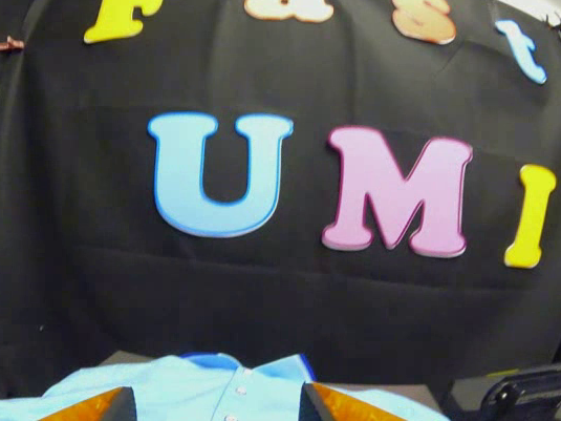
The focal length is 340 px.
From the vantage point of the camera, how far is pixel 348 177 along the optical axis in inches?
31.69

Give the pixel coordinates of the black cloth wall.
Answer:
(276, 295)

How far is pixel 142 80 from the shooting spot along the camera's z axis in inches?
31.55

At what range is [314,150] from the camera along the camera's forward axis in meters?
0.804

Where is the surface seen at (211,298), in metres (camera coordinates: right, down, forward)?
(-0.168, 0.251, 0.800)

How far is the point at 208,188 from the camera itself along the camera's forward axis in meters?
0.801

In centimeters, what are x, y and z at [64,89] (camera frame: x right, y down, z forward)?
(-62.2, -43.9, 80.1)

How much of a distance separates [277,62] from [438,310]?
33.55 inches

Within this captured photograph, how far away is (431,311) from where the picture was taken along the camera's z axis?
0.804 metres

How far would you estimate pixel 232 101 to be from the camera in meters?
0.803

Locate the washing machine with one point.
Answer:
(522, 400)

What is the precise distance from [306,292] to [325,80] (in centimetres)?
61.1

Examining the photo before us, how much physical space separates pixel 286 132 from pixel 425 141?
14.25 inches

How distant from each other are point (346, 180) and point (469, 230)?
14.85 inches

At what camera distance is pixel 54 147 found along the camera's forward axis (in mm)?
800

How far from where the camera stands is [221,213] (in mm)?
801
